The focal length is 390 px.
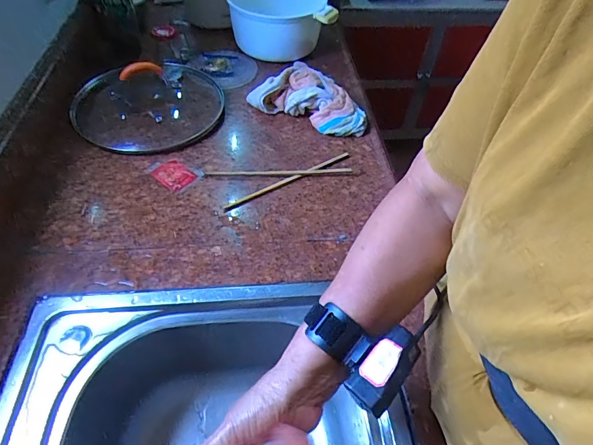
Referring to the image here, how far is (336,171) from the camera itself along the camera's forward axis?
638mm

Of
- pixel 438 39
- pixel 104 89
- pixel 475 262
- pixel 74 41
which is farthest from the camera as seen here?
pixel 438 39

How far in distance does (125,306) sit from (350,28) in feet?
3.751

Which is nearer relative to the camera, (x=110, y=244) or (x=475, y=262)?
(x=475, y=262)

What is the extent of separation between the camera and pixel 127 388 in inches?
19.59

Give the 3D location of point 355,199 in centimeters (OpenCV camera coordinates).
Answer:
(9.2, -3.5, 61.0)

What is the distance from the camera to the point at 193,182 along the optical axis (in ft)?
2.010

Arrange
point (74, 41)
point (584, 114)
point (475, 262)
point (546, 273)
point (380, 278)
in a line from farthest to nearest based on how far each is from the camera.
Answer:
point (74, 41) → point (380, 278) → point (475, 262) → point (546, 273) → point (584, 114)

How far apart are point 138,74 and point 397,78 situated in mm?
1109

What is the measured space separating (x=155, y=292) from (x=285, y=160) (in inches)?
11.89

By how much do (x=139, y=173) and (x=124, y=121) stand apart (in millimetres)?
142

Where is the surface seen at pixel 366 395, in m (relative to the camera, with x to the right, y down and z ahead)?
(0.054, 0.133, 0.302)

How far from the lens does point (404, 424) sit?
399 mm

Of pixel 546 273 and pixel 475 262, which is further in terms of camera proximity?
pixel 475 262

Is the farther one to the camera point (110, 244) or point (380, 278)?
point (110, 244)

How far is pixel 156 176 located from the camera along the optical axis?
0.619 metres

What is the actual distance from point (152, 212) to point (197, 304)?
168 mm

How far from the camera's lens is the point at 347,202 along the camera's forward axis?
0.606 m

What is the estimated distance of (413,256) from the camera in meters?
0.335

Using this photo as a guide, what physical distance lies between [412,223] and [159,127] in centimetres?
52.8

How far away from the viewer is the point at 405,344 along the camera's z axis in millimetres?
318

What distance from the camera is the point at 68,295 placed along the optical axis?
0.479m

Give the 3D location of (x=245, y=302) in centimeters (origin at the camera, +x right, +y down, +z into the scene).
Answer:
(-6.3, 10.0, 49.2)
